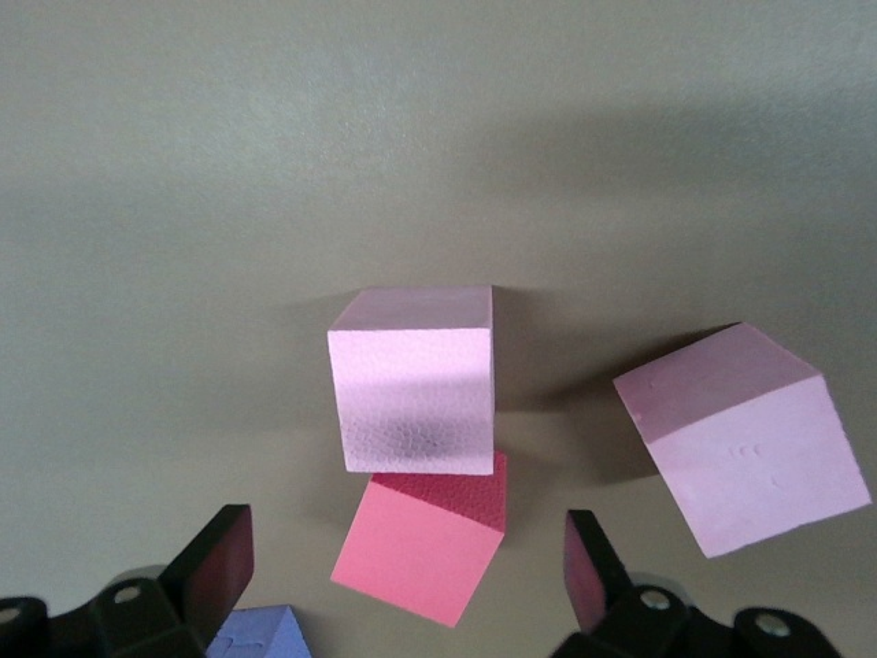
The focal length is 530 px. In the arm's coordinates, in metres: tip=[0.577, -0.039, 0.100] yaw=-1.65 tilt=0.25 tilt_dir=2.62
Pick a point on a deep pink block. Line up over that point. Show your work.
Deep pink block: at (425, 535)
Where the gripper would land: (428, 460)
Gap right in the image: about -0.003 m
Gap up in the image: about -0.039 m
Image right, in the arm's axes = (cos(yaw), sin(yaw)) = (cos(-1.65), sin(-1.65)) = (-0.079, -0.997)
Image up, in the arm's axes = (-sin(yaw), cos(yaw)) = (0.997, -0.079)
Move = gap right * image right + gap up * image up = -0.003 * (-0.079, -0.997) + (-0.039) * (0.997, -0.079) = (-0.039, 0.006) m
Target = tip + move = (0.577, -0.039) + (-0.039, 0.006) = (0.538, -0.033) m
Length of the move = sqrt((-0.039)^2 + 0.006^2) = 0.039 m
Lined up to begin with (within 0.02 m)? 0.039 >= 0.02, so no
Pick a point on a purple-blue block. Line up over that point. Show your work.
Purple-blue block: at (256, 631)
Where the gripper would land: (428, 460)
Gap right in the image: about -0.113 m
Gap up in the image: about -0.150 m
Image right, in the arm's axes = (cos(yaw), sin(yaw)) = (cos(-1.65), sin(-1.65)) = (-0.079, -0.997)
Image up, in the arm's axes = (-sin(yaw), cos(yaw)) = (0.997, -0.079)
Move = gap right * image right + gap up * image up = -0.113 * (-0.079, -0.997) + (-0.150) * (0.997, -0.079) = (-0.141, 0.125) m
Target = tip + move = (0.577, -0.039) + (-0.141, 0.125) = (0.436, 0.086) m
Length of the move = sqrt((-0.141)^2 + 0.125^2) = 0.188 m
Lined up to begin with (within 0.02 m)? 0.188 >= 0.02, so no
